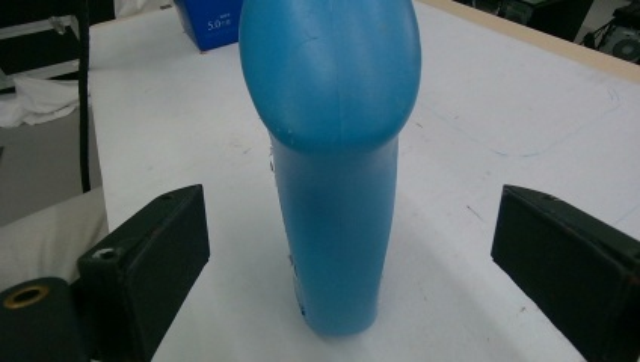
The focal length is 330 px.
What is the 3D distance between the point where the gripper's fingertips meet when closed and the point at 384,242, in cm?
3.0

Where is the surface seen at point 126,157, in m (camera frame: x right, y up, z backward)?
(-0.182, 0.022, -0.307)

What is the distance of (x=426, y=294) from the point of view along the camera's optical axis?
19.7 centimetres

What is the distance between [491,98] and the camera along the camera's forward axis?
33.4cm

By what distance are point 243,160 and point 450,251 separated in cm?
18.3

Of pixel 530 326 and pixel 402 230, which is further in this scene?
pixel 402 230

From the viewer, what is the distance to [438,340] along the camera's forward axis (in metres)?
0.179

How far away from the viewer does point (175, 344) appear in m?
0.186

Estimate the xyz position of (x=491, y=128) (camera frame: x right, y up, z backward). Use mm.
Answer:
(158, 48, -301)

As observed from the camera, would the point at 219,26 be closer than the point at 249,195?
No

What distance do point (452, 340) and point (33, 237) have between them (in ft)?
1.557

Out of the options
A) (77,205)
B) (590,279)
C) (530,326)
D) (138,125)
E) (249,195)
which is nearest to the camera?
(590,279)

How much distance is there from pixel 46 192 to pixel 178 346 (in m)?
1.388

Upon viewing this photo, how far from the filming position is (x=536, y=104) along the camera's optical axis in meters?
0.323

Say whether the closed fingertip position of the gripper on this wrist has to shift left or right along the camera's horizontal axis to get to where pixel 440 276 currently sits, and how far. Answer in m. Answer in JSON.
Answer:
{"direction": "right", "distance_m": 0.066}

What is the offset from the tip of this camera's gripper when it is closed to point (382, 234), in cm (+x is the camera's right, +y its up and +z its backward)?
(1.5, -1.4, -1.1)

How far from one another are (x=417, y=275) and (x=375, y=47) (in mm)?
164

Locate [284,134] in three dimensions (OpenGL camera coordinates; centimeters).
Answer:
(-0.9, 1.2, -8.3)

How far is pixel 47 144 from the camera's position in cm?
142.0

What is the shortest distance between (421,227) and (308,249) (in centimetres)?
13.2

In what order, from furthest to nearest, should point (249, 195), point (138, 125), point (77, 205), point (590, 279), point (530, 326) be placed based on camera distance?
point (77, 205), point (138, 125), point (249, 195), point (530, 326), point (590, 279)

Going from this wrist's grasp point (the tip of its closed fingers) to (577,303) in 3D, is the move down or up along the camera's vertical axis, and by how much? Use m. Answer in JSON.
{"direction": "down", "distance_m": 0.020}

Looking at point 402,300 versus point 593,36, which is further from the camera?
point 593,36

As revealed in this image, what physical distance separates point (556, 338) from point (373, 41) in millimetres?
191

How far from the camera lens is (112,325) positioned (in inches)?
2.43

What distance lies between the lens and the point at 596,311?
0.215 feet

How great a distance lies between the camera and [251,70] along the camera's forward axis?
85 millimetres
